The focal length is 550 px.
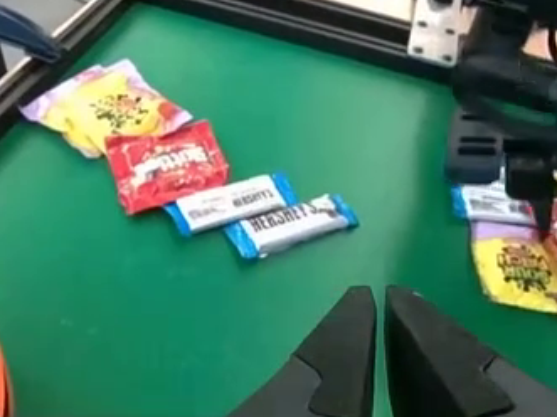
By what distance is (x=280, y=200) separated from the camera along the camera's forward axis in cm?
40.1

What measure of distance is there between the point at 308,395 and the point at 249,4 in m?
0.589

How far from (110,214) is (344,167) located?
18.2cm

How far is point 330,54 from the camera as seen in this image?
0.550m

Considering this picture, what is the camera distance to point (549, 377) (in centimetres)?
33.1

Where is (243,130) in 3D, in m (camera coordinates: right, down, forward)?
(-0.028, -0.065, 0.461)

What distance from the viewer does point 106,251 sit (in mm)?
370

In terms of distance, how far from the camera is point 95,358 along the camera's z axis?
1.050 ft

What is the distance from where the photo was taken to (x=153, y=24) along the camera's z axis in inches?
21.72

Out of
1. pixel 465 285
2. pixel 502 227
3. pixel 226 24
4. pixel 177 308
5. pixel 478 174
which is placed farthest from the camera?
pixel 226 24

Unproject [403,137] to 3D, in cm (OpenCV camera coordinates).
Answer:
(11.1, -6.3, 47.5)

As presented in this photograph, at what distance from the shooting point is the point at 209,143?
0.430m

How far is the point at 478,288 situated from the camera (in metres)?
0.373

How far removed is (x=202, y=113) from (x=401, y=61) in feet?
0.681

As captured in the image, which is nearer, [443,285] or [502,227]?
[443,285]

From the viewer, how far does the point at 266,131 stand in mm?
464

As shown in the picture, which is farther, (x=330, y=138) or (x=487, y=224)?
(x=330, y=138)

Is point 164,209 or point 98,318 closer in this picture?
point 98,318

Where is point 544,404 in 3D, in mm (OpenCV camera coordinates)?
(30, 22, 58)

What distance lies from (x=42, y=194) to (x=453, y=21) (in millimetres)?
448

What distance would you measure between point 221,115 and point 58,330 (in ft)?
0.727

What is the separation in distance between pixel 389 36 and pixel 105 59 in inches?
11.25

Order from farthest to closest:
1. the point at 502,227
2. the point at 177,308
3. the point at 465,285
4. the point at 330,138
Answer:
the point at 330,138 → the point at 502,227 → the point at 465,285 → the point at 177,308
